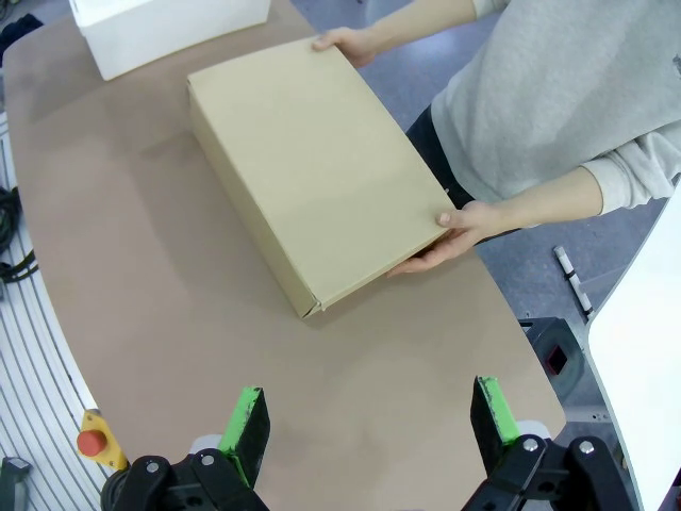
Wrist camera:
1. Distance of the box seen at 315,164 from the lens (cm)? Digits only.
43.3
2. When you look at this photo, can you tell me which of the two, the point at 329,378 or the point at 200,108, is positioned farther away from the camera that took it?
point at 329,378
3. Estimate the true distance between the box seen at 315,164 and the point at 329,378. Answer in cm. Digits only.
27.1
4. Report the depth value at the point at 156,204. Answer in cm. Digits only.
49.8
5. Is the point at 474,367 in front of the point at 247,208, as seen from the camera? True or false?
False
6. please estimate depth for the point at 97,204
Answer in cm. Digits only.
47.5
